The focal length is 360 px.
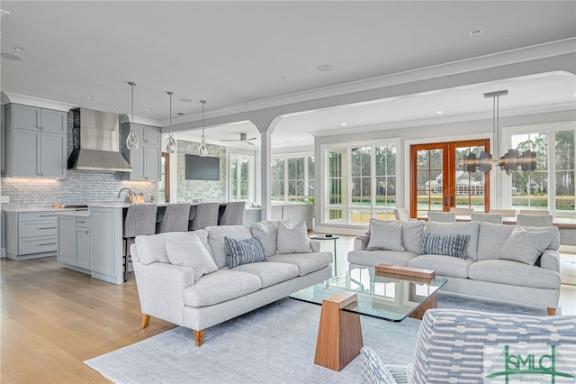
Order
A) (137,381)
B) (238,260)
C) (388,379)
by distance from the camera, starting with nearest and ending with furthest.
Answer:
(388,379) → (137,381) → (238,260)

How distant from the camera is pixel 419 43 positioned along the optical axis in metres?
3.95

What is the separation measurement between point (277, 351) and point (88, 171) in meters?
6.50

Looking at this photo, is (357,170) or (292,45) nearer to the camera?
(292,45)

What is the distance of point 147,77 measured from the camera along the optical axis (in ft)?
16.9

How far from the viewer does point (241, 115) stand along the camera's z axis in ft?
22.5

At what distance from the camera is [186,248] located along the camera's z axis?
3234mm

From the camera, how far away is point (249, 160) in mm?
12688

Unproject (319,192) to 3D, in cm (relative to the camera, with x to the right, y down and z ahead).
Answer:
(88, 1, 1021)

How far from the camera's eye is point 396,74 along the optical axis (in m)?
4.93

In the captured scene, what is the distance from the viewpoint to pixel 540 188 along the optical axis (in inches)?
286

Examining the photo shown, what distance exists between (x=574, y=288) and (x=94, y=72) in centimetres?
674

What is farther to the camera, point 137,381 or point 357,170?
point 357,170

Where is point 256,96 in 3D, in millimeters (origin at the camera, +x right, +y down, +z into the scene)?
(-546, -1622, 6188)

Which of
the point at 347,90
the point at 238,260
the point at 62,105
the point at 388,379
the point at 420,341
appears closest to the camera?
the point at 420,341

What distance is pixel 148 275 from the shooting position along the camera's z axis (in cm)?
311

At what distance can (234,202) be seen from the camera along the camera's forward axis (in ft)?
20.7

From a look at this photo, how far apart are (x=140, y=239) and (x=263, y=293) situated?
120 centimetres

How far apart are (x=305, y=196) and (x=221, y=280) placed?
9.02m

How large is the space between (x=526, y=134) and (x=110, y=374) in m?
8.09

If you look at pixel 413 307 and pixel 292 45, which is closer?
pixel 413 307

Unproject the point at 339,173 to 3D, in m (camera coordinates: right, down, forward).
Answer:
(1.43, -0.51, 9.98)

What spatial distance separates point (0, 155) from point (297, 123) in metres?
5.81
